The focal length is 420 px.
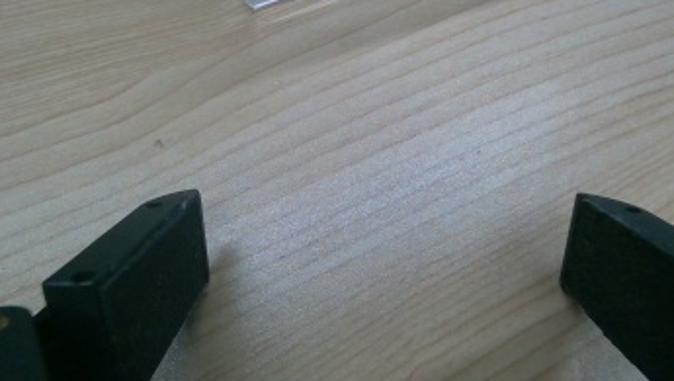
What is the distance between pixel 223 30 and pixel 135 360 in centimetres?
10.9

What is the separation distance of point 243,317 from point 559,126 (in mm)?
101

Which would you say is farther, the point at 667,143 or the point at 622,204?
the point at 667,143

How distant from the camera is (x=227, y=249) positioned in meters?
0.104

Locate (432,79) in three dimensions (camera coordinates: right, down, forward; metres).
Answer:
(0.029, -0.034, 0.128)

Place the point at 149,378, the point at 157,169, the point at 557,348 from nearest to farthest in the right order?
the point at 149,378
the point at 557,348
the point at 157,169

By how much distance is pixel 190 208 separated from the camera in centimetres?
7.9

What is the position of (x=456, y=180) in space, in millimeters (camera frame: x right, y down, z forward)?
(32, -3, 112)

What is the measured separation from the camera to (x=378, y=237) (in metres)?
0.105

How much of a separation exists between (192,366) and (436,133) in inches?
3.36

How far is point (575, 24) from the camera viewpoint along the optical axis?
5.45 inches

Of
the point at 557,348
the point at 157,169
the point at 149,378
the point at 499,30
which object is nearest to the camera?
the point at 149,378

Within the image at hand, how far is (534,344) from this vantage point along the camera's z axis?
93mm

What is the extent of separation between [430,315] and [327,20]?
0.326ft

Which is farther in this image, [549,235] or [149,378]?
[549,235]

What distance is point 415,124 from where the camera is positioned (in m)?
0.121

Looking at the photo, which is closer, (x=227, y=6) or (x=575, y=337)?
(x=575, y=337)

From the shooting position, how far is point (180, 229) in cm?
7.6

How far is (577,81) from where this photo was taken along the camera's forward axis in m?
0.127

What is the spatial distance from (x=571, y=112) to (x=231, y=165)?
0.099 metres

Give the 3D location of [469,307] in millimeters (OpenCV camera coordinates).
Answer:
(31, 27, 97)

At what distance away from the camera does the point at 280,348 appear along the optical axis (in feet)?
0.307

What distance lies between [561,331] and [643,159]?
2.24 inches
